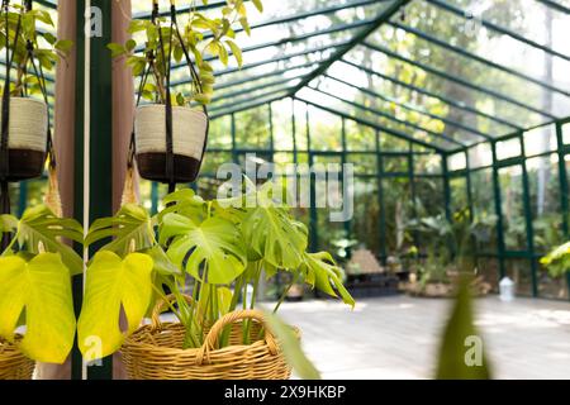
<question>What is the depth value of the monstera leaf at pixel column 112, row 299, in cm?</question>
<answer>about 161.2 centimeters</answer>
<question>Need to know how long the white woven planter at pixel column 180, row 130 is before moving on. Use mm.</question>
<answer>about 206 millimeters</answer>
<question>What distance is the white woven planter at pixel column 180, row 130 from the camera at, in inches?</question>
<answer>about 86.4 inches</answer>
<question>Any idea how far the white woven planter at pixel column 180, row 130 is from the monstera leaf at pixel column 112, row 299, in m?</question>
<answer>about 0.717 meters</answer>
